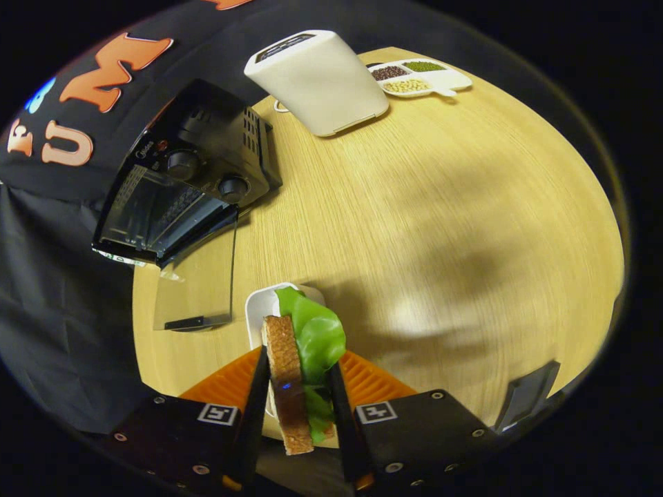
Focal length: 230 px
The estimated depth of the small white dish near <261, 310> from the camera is 21 centimeters.
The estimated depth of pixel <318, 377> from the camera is 10 centimeters.
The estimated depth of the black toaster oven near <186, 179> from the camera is 19 centimeters.
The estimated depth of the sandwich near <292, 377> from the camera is 10 centimeters.
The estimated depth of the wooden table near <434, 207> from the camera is 19 centimeters.
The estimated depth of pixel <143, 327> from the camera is 42 centimeters.
